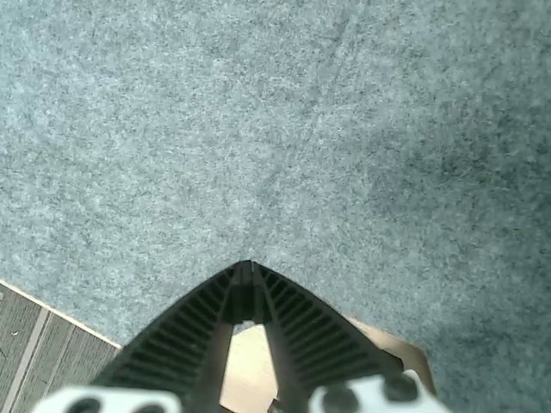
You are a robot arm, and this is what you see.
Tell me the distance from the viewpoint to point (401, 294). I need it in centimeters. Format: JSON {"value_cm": 23.1}
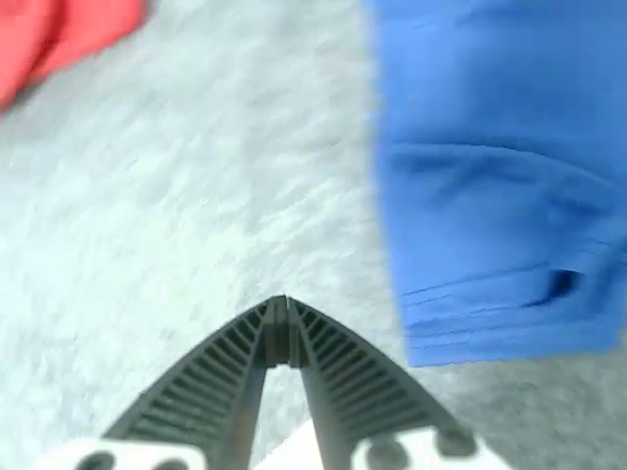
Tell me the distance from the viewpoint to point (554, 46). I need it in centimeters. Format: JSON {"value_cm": 22.1}
